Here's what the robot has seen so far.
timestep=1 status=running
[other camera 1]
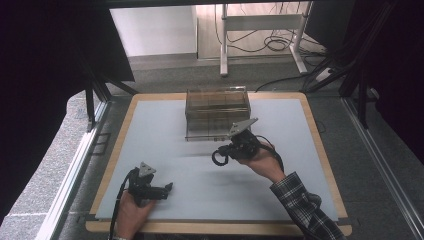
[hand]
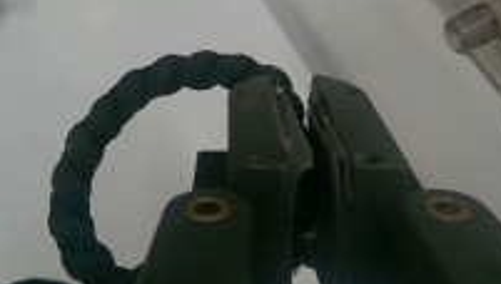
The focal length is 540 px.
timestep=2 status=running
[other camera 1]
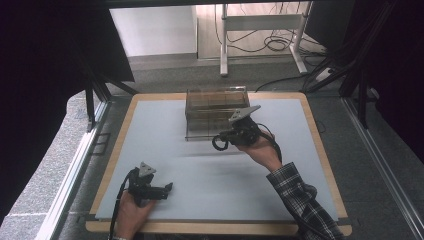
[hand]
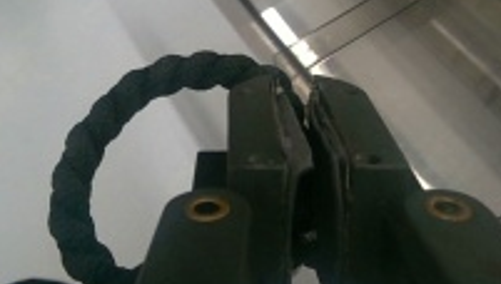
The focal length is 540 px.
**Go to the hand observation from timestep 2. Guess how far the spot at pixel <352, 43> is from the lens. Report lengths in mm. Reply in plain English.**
The spot at pixel <352, 43> is at a depth of 257 millimetres.

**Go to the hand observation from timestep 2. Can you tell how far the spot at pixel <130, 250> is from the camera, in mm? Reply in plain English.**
The distance from the camera to the spot at pixel <130, 250> is 217 millimetres.

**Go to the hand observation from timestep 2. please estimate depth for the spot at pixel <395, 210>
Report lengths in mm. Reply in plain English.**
The spot at pixel <395, 210> lies at roughly 76 millimetres from the camera.

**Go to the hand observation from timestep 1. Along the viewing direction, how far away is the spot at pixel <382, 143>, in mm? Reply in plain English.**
The camera is separated from the spot at pixel <382, 143> by 84 millimetres.

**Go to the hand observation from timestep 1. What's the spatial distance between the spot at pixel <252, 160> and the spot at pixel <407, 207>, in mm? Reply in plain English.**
As the crow flies, the spot at pixel <252, 160> to the spot at pixel <407, 207> is 23 millimetres.

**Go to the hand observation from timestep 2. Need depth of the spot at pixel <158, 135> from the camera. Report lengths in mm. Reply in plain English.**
The spot at pixel <158, 135> sits 240 millimetres from the camera.

